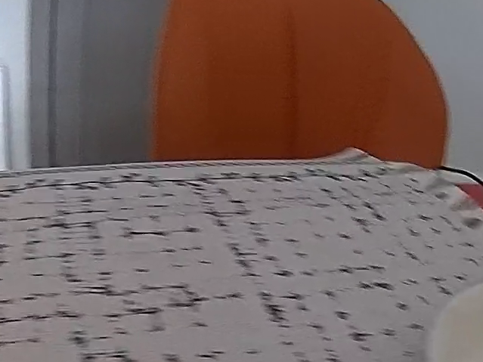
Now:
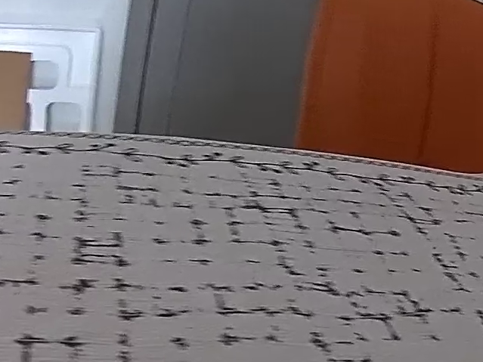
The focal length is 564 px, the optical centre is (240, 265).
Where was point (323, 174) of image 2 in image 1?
[139, 184]
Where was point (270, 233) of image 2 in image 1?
[63, 247]
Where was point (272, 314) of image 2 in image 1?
[42, 319]
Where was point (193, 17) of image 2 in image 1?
[91, 43]
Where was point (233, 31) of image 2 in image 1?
[131, 51]
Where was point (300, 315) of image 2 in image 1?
[69, 317]
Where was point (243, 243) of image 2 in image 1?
[36, 260]
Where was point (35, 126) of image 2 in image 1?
out of view
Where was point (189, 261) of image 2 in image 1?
out of view
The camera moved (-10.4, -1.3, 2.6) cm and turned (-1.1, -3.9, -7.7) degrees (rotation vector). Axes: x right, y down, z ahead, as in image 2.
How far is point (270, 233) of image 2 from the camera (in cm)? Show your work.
In image 1: (63, 247)
Lens distortion: too large to triangulate
Estimated depth ≈ 32.9 cm
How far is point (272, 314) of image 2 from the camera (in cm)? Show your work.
In image 1: (42, 319)
Lens distortion: too large to triangulate
Estimated depth ≈ 26.8 cm
